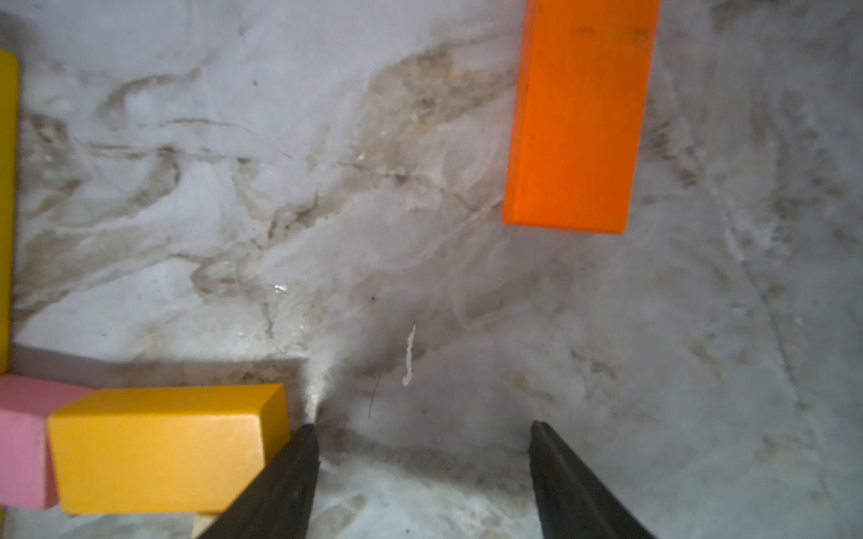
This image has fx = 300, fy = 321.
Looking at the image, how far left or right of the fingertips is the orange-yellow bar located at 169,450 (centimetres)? Left by 7.1 centimetres
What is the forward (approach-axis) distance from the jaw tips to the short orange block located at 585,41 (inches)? Approx. 0.9 inches
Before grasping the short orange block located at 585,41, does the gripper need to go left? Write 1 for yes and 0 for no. 0
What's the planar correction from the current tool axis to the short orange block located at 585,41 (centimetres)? Right by 3.7 centimetres, up by 10.0 centimetres
